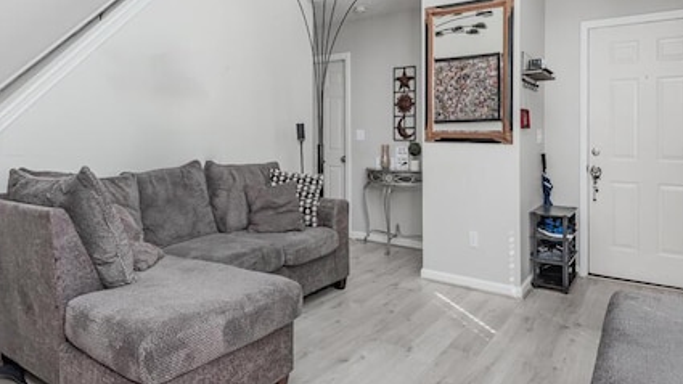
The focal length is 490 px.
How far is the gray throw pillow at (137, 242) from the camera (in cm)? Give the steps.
Edge pixels: (120, 204), (140, 271)
Actual size ~ 34.7 cm
Apparent size = sqrt((140 - 120)**2 + (271 - 204)**2) = 70 px
Depth = focal length * actual size / apparent size = 490 * 34.7 / 70 = 242.9 cm
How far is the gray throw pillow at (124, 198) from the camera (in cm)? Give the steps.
Edge pixels: (112, 176), (142, 228)
Actual size ~ 35.1 cm
Apparent size = sqrt((142 - 112)**2 + (228 - 176)**2) = 60 px
Depth = focal length * actual size / apparent size = 490 * 35.1 / 60 = 286.6 cm
